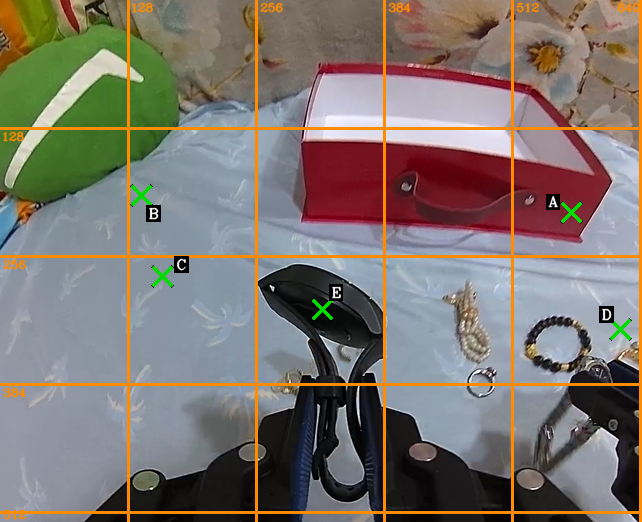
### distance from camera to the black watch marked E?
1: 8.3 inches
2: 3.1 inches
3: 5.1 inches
3

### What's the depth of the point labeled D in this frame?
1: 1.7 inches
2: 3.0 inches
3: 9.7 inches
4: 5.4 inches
3

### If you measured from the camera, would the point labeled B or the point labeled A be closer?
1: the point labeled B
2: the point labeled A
2

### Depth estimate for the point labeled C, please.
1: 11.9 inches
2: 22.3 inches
1

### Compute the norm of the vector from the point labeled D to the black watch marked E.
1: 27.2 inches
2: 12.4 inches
2

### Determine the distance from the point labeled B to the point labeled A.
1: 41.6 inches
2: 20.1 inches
2

